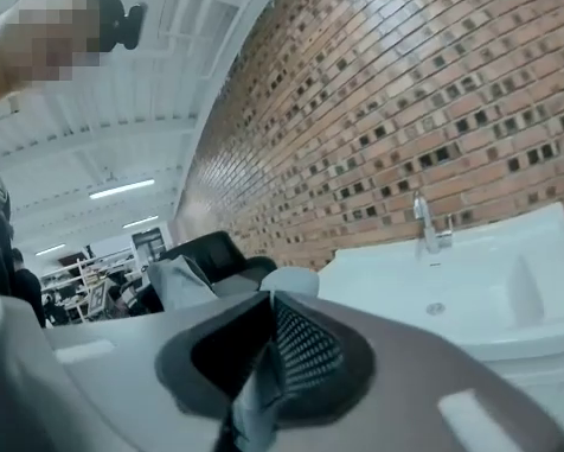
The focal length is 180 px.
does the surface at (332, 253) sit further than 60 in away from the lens Nope
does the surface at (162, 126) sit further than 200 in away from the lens Nope
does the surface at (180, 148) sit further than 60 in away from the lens Yep
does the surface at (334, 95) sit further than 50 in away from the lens Nope
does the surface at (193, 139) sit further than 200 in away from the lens Nope
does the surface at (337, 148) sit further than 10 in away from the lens Yep
